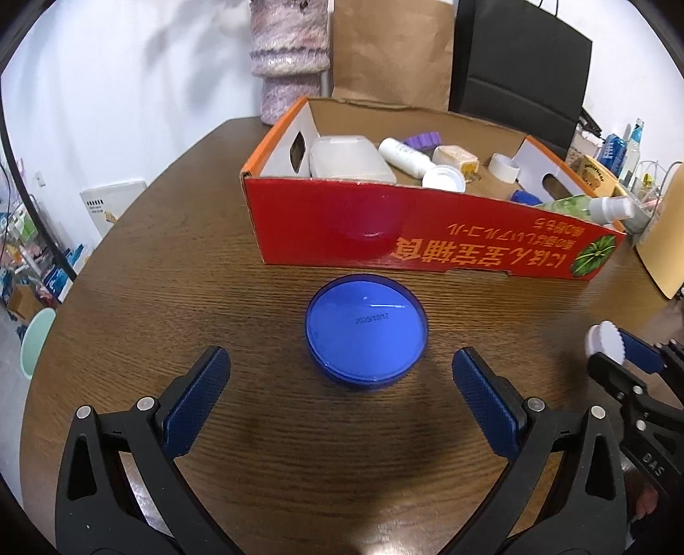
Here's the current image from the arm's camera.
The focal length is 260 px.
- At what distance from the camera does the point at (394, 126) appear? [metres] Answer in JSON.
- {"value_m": 0.30}
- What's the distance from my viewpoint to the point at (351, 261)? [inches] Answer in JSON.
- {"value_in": 7}
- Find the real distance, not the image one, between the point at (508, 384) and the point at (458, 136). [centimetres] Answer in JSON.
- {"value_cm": 34}
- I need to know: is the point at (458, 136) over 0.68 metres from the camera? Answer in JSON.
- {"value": false}
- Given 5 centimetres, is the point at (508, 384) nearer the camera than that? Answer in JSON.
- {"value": false}
